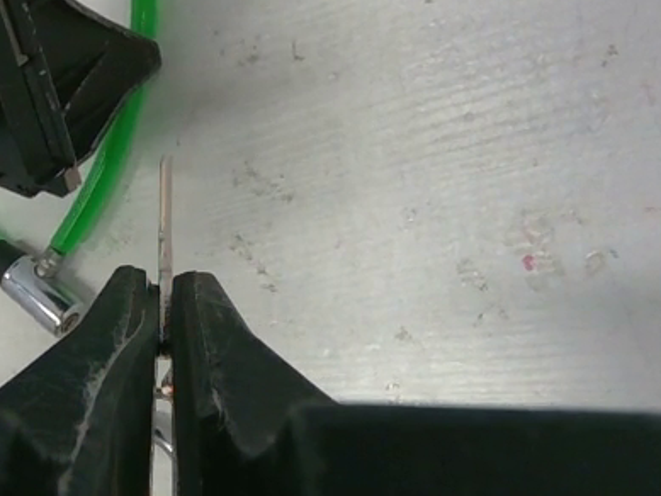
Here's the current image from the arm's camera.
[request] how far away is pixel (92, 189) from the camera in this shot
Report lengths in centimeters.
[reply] ~32.7 cm
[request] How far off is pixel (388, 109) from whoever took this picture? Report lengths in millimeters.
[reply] ~289 mm
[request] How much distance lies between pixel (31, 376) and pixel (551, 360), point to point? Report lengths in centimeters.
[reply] ~22.7 cm
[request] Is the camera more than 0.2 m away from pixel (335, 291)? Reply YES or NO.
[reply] YES
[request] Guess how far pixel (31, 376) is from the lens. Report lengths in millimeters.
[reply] ~83 mm
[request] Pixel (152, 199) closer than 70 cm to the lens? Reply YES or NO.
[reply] YES
